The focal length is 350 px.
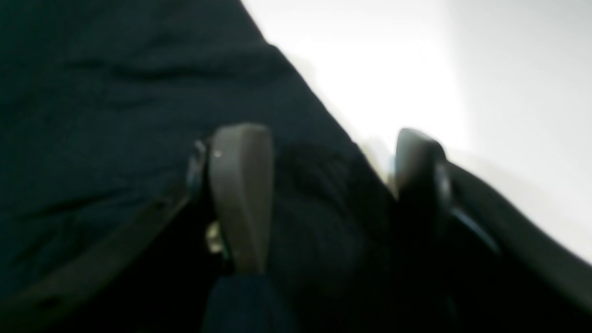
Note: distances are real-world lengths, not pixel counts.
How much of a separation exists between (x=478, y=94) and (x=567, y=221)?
52mm

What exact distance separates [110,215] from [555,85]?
0.163 meters

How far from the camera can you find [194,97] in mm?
136

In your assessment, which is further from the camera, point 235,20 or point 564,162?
point 235,20

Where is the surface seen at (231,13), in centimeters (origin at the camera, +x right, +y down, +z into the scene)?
(-2.6, -6.4, 15.4)

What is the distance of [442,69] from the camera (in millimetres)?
126

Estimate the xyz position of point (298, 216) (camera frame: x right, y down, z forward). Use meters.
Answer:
(0.001, 0.016, 0.111)

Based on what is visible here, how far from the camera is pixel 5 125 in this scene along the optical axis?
5.86 inches

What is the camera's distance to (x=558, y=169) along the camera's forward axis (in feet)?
0.353

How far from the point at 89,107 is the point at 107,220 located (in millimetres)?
46

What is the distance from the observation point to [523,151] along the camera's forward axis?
0.112m

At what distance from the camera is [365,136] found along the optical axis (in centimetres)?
12.1

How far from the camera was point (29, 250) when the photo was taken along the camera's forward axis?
0.429 feet

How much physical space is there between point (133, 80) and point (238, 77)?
0.138 ft

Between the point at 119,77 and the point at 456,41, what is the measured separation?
130 mm

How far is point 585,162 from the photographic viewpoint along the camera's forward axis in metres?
0.106

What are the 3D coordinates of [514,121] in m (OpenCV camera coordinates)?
(0.076, -0.016, 0.115)

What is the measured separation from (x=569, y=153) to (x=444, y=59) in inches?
2.14

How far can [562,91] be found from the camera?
11.5cm
